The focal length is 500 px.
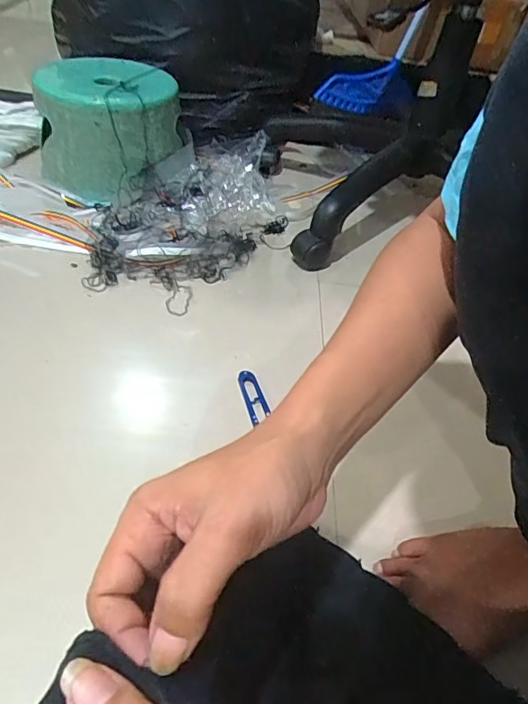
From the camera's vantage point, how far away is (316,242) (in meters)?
0.769

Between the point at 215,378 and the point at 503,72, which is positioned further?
the point at 215,378

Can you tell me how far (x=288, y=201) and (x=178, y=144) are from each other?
0.712 feet

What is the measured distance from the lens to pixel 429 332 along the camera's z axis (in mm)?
352

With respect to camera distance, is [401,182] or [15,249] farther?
[401,182]

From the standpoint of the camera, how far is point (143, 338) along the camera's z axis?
0.637m

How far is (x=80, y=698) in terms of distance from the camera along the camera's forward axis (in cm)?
18.5

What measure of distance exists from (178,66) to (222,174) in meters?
0.342

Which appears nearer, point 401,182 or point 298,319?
point 298,319

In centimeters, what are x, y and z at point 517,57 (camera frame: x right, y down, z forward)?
(10.1, -11.8, 19.9)

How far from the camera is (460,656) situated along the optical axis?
0.381 meters

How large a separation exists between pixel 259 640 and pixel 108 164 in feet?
2.304

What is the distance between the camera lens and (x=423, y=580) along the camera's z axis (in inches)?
16.84

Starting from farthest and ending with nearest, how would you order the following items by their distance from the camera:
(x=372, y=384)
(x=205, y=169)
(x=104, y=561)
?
(x=205, y=169), (x=372, y=384), (x=104, y=561)

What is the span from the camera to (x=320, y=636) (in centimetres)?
40.0

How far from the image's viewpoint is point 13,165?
0.861m

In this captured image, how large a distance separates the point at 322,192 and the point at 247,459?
0.812m

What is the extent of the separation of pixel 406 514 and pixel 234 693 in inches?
9.11

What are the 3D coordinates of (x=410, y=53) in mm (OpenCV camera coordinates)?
(332, -678, 1131)

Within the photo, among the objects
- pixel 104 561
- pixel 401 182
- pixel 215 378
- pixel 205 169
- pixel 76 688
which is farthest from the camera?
pixel 401 182

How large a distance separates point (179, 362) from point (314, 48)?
93.1 centimetres

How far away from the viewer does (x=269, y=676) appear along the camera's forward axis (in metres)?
0.379

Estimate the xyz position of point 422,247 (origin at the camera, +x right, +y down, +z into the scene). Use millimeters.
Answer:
(121, -80, 379)
